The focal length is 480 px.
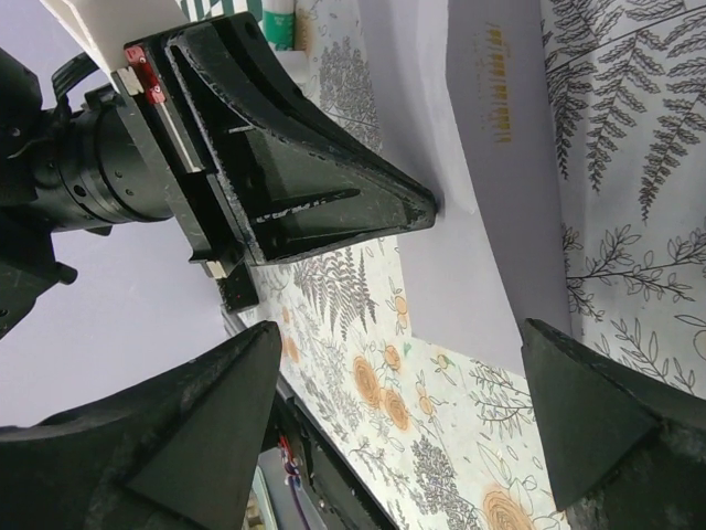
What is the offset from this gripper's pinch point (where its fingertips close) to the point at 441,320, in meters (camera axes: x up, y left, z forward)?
(-0.008, -0.031, 0.092)

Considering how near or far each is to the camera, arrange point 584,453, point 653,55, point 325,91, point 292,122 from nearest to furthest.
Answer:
point 584,453 < point 653,55 < point 292,122 < point 325,91

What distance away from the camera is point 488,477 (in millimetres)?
235

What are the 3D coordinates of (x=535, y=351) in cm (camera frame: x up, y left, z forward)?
(-2.4, -5.1, 12.7)

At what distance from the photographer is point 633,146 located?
0.129 metres

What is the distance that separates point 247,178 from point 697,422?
7.17 inches

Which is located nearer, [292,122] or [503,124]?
[503,124]

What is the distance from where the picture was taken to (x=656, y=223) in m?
0.128

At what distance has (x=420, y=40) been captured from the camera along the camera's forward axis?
20.5cm

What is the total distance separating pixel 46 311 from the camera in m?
0.755

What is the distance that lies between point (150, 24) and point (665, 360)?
21.4 cm

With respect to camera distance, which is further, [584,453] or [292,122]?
[292,122]

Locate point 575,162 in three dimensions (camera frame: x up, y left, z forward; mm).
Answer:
(33, -72, 148)

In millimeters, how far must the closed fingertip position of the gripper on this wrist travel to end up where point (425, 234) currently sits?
96

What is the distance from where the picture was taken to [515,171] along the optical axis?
0.484 feet

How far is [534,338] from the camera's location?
129 millimetres

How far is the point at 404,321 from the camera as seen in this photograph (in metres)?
0.278

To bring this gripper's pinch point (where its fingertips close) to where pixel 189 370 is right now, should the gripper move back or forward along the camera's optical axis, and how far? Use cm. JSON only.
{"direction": "back", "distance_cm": 4.3}

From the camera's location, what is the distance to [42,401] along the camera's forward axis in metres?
0.786

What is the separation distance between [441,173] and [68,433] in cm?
17.7

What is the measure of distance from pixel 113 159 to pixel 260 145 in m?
0.067

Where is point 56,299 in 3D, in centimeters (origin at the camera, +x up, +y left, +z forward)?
(-5.2, 43.9, 75.7)

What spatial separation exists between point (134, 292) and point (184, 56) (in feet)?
2.299

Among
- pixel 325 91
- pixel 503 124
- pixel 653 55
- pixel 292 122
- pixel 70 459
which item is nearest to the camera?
pixel 70 459

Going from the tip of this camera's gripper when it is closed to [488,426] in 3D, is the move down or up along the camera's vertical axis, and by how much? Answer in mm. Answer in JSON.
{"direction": "down", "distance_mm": 59}

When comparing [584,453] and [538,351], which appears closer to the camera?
[584,453]
